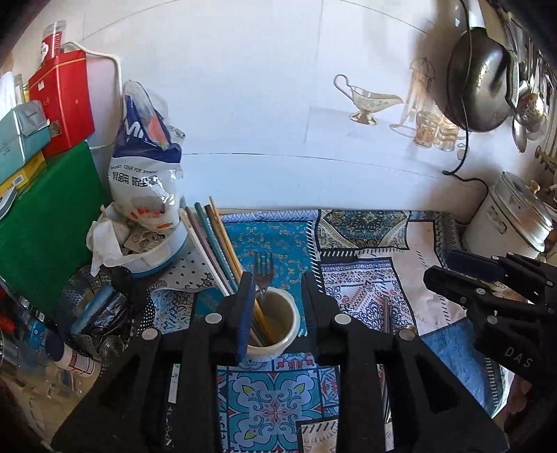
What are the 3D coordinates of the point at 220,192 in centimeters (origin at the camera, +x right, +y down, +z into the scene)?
(-11.7, -6.5, 41.6)

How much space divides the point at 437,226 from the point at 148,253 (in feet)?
2.14

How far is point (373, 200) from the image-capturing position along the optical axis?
0.44 meters

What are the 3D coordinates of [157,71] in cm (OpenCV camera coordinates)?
(-19.8, -24.8, 24.0)

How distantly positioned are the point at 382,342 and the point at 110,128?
1.596 feet

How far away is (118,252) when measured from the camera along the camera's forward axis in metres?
0.26

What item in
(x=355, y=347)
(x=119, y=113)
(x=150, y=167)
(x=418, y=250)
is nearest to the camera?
(x=355, y=347)

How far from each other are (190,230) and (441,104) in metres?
0.48

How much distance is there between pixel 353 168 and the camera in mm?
387

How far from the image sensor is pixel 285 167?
38.5 cm

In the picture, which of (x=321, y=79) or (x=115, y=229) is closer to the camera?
(x=321, y=79)

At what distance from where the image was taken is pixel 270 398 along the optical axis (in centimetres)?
22.9

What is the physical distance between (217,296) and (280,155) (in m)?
0.27

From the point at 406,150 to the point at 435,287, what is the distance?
1.106 ft

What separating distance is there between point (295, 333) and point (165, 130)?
286 mm

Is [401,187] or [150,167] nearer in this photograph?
[150,167]

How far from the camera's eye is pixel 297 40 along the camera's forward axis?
8.99 inches

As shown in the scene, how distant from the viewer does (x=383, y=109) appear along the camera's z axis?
302 mm

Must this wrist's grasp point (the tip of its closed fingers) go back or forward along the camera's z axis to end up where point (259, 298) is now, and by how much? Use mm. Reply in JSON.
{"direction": "forward", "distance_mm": 132}

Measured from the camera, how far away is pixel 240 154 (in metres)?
0.36

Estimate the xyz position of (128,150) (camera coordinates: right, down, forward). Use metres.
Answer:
(-0.208, -0.103, 0.229)

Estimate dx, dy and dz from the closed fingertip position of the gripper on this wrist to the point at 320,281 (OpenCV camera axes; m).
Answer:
(0.078, 0.070, 0.253)

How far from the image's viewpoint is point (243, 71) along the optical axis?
262mm

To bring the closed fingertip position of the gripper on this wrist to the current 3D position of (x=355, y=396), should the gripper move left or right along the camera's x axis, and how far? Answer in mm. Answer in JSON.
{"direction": "right", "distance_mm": 22}

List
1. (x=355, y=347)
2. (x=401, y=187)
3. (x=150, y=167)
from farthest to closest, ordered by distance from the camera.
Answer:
(x=401, y=187)
(x=150, y=167)
(x=355, y=347)

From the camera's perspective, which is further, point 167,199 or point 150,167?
point 167,199

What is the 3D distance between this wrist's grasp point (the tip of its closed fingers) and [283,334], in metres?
0.16
